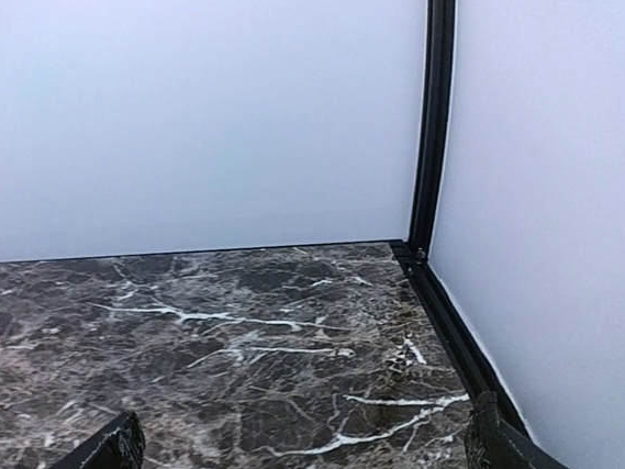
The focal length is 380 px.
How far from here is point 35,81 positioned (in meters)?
0.418

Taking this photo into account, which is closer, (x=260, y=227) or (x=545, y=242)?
(x=545, y=242)

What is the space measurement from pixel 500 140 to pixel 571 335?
222 mm

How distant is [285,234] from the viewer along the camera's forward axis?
22.88 inches

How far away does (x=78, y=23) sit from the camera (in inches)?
15.54

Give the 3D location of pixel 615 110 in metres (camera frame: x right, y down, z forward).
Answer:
(0.225, -0.093, 0.206)

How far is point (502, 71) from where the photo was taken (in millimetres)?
351

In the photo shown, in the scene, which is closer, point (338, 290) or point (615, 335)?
point (615, 335)

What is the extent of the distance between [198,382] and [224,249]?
0.280 meters

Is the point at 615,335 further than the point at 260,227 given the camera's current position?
No

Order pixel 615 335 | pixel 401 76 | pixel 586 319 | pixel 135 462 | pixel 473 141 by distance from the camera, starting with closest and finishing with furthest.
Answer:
pixel 135 462 → pixel 615 335 → pixel 586 319 → pixel 473 141 → pixel 401 76

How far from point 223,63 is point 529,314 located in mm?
475

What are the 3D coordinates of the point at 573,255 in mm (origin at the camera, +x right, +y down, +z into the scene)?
(225, 16, 270)

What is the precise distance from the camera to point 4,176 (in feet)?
1.539

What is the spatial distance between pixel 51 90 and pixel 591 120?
25.34 inches

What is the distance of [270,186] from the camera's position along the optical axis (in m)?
0.544

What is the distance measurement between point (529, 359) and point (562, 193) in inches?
6.74

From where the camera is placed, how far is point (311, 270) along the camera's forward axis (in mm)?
499

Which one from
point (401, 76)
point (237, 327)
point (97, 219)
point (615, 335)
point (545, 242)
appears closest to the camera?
point (615, 335)

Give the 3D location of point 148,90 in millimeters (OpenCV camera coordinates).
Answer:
(-223, -199, 457)

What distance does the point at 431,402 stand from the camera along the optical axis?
0.307 m

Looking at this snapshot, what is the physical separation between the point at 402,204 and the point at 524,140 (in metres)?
0.269

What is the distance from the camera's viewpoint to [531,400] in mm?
318
